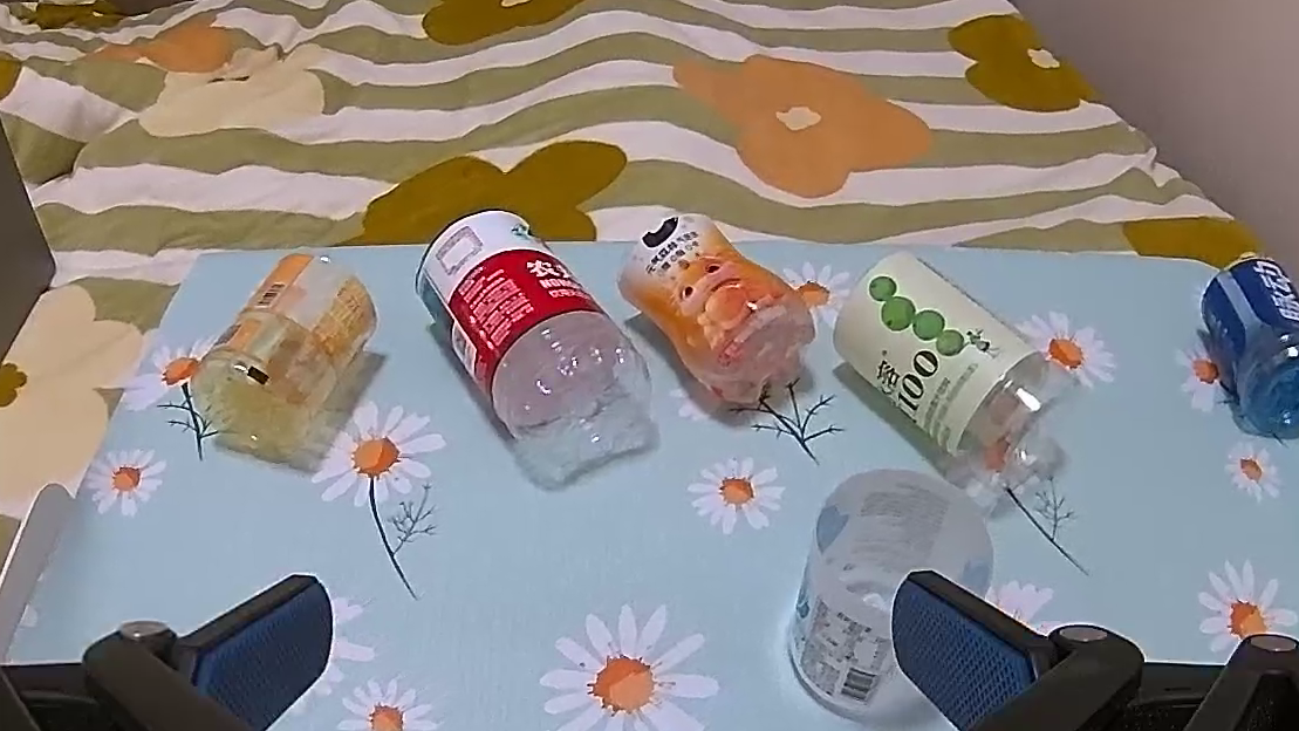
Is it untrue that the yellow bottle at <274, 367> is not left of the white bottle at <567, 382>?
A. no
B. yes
B. yes

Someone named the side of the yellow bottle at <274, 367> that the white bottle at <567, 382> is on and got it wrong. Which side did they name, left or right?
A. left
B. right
A. left

